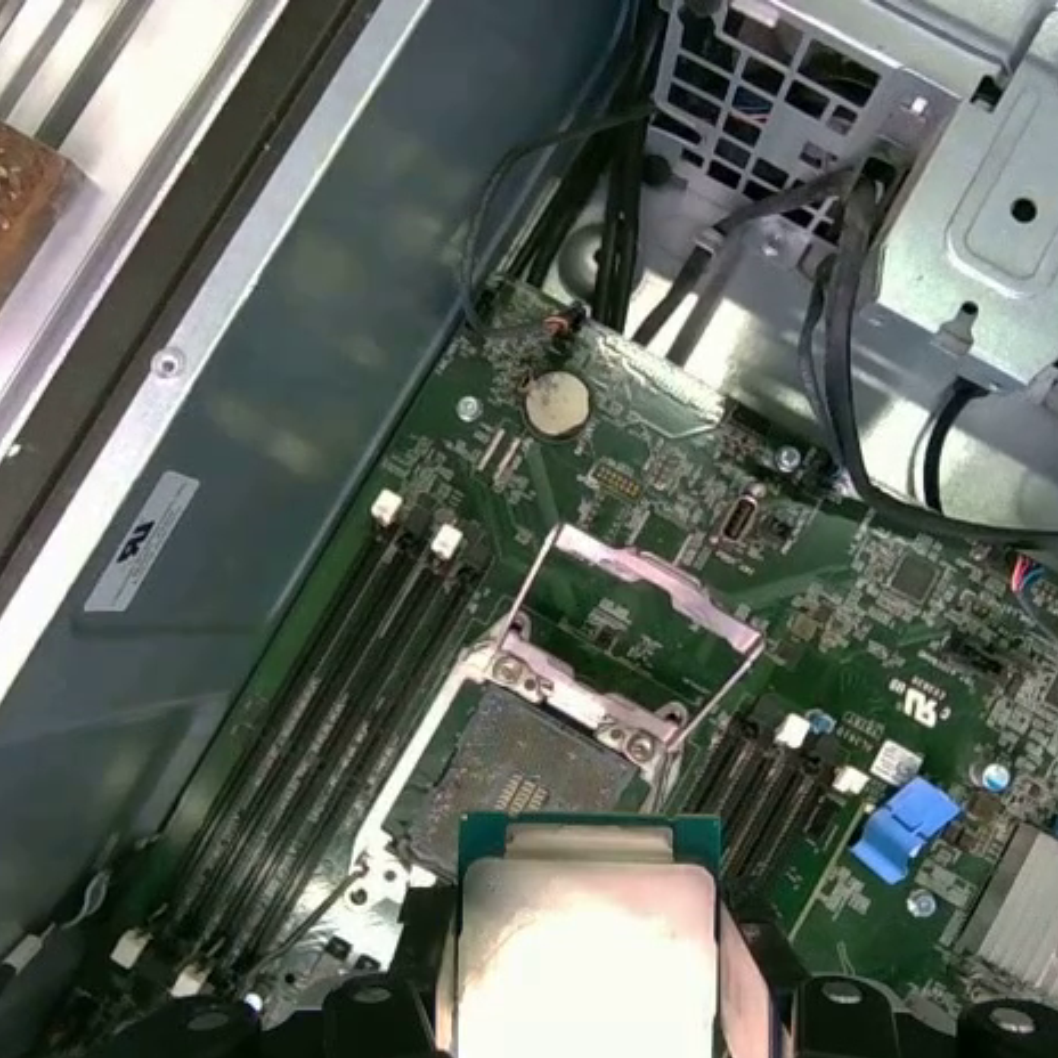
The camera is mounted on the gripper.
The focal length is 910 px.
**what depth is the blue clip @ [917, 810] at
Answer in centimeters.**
I'd say 27.0 cm.

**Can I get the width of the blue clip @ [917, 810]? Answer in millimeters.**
It measures about 17 mm.

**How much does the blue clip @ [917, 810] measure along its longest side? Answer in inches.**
close to 1.2 in

